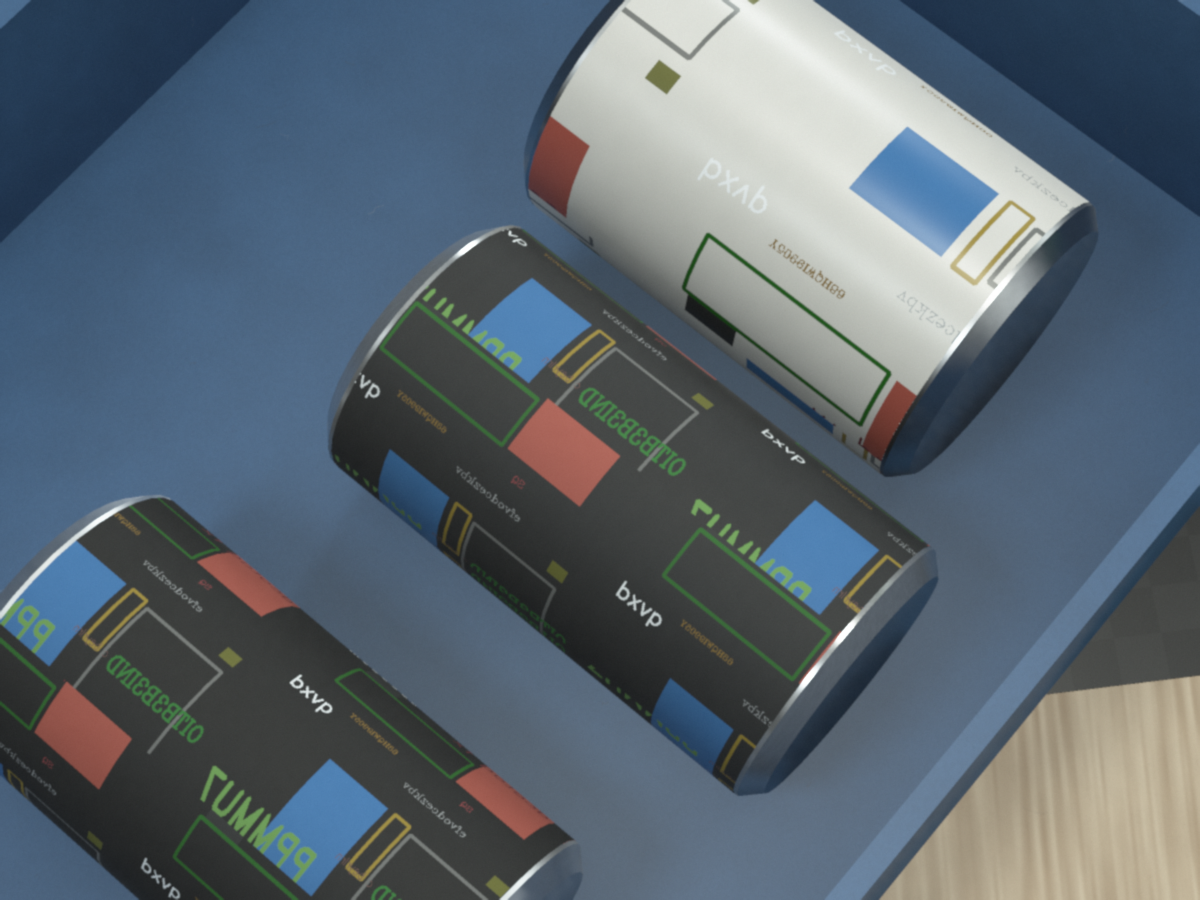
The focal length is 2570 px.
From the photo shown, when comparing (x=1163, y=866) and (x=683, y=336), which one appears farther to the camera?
(x=683, y=336)

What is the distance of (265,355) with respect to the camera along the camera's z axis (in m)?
0.599

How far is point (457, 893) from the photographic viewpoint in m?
0.490

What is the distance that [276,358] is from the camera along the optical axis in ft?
1.966

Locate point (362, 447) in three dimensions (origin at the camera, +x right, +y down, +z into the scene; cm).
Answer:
(-5.0, -0.1, 54.2)

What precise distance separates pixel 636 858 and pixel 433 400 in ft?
0.365

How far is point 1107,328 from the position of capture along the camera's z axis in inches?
23.74

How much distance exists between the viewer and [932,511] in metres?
0.587

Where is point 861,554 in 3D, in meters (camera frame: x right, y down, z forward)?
(0.053, 0.021, 0.517)

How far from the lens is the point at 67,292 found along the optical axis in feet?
1.984

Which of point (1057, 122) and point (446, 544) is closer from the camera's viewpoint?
point (446, 544)

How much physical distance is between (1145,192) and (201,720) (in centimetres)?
26.4

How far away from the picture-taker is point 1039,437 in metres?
0.593

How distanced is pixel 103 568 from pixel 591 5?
20.4 cm

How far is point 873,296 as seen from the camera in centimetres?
53.1

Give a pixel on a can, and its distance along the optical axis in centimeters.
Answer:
(809, 212), 53.5 centimeters

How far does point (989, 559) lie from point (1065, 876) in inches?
2.87

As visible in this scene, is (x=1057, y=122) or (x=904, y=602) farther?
(x=1057, y=122)
